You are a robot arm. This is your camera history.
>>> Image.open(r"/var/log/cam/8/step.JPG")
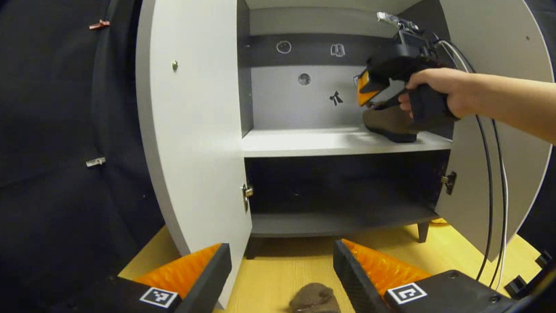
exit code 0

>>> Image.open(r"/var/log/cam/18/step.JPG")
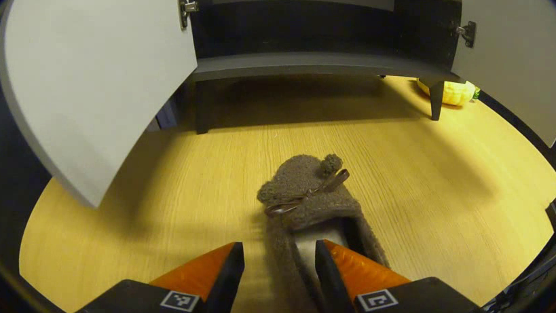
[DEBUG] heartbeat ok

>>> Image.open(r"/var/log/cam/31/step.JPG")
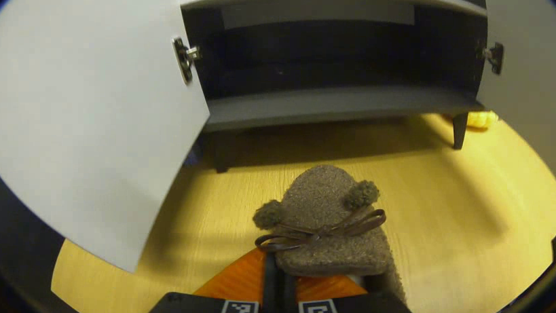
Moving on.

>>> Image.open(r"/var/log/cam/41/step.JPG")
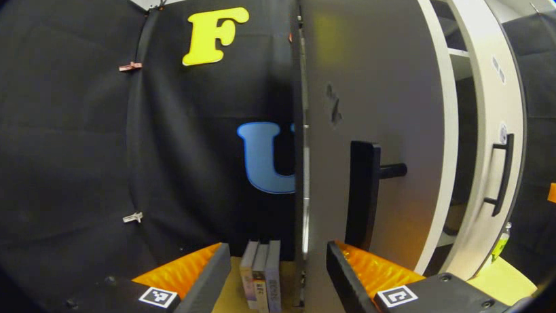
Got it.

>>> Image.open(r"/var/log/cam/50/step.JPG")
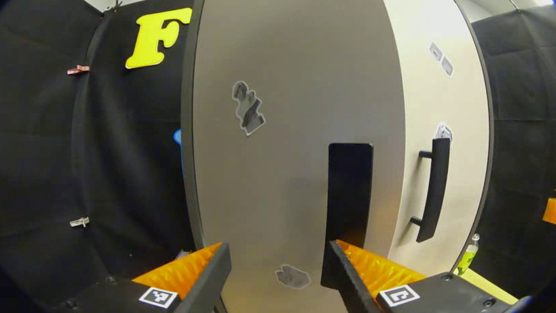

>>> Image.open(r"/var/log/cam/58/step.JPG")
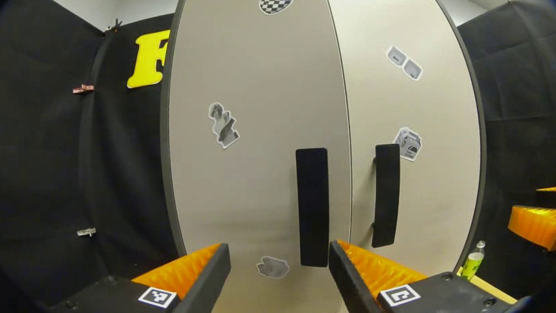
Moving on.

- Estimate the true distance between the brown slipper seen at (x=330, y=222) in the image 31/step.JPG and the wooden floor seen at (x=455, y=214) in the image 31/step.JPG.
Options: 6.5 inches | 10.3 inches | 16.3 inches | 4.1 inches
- 10.3 inches
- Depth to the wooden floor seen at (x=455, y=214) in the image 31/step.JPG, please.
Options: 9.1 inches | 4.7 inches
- 9.1 inches
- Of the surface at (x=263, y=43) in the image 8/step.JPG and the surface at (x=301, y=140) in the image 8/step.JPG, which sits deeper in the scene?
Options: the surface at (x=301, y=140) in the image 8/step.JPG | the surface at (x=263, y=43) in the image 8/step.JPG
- the surface at (x=263, y=43) in the image 8/step.JPG
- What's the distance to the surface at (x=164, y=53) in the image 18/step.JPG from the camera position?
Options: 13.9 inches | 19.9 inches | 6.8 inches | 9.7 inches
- 6.8 inches
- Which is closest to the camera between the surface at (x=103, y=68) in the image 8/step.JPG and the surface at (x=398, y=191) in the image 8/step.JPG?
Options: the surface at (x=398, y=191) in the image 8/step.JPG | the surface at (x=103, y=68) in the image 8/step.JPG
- the surface at (x=398, y=191) in the image 8/step.JPG
